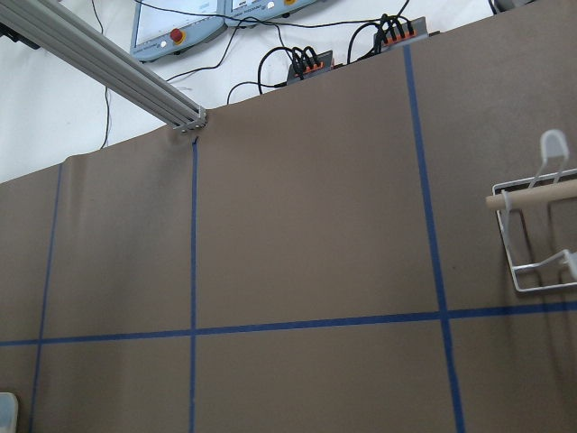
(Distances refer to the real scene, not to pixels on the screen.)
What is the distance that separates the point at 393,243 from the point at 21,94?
1351mm

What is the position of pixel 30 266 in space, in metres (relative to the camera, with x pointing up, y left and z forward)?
(-0.115, 0.580, 0.931)

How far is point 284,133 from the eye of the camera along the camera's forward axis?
27.43 inches

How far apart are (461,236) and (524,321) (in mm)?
120

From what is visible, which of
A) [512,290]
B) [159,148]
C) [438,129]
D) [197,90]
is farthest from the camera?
[197,90]

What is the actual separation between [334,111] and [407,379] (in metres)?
0.404

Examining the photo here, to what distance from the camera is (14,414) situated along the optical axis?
822mm

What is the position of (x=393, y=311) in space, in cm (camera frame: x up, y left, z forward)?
(-12.6, -13.6, 54.5)

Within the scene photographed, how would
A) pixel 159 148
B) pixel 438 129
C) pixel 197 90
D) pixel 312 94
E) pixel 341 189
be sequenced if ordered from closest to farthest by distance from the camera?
1. pixel 438 129
2. pixel 341 189
3. pixel 312 94
4. pixel 159 148
5. pixel 197 90

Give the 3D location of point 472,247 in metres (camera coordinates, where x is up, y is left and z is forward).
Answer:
(-0.040, -0.229, 0.520)

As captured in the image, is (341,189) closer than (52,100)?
Yes

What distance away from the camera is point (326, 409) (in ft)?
1.820

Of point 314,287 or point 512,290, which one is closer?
point 512,290

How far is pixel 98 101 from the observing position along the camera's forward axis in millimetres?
1144

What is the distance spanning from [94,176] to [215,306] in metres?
0.442

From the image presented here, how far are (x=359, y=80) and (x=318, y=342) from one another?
1.316ft

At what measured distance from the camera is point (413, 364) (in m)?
0.519

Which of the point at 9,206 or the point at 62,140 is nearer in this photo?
the point at 9,206

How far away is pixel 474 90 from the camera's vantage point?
1.863 feet

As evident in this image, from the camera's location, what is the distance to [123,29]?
3.820 feet

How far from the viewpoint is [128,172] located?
0.853m

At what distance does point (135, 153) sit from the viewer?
33.74 inches

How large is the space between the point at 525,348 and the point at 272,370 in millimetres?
328
